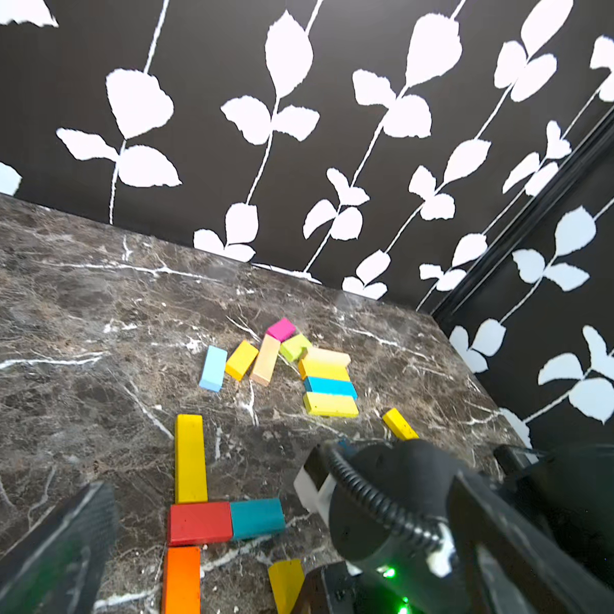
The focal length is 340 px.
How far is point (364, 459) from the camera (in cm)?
18.9
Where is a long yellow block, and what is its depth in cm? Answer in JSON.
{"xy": [245, 352], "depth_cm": 52.3}
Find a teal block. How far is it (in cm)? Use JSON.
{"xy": [256, 517], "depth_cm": 35.6}
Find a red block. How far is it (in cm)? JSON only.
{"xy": [201, 523], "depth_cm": 32.8}
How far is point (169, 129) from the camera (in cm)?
58.7
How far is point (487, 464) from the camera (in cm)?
61.8
